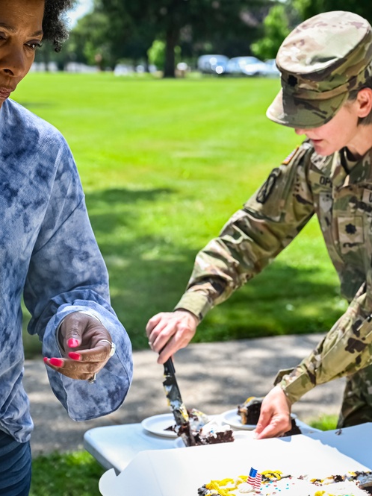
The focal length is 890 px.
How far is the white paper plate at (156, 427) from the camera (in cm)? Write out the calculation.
Opposite edges: (140, 423), (175, 423)
True size ≈ 11.6 cm
Size in the image = 175 - 140 = 35 px
Depth = focal length * true size / size in the image = 890 * 11.6 / 35 = 295.0 cm
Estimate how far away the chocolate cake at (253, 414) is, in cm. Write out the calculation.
Opposite edges: (237, 410), (300, 427)
True size ≈ 21.7 cm
Size in the image = sqrt((300 - 237)^2 + (427 - 410)^2) = 65 px
Depth = focal length * true size / size in the image = 890 * 21.7 / 65 = 297.1 cm
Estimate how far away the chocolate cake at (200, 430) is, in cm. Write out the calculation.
Opposite edges: (176, 432), (229, 426)
True size ≈ 16.8 cm
Size in the image = sqrt((229 - 176)^2 + (432 - 426)^2) = 53 px
Depth = focal length * true size / size in the image = 890 * 16.8 / 53 = 282.1 cm
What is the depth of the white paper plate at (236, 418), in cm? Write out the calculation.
Opposite edges: (226, 411), (249, 430)
True size ≈ 10.1 cm
Size in the image = sqrt((249 - 226)^2 + (430 - 411)^2) = 30 px
Depth = focal length * true size / size in the image = 890 * 10.1 / 30 = 299.6 cm
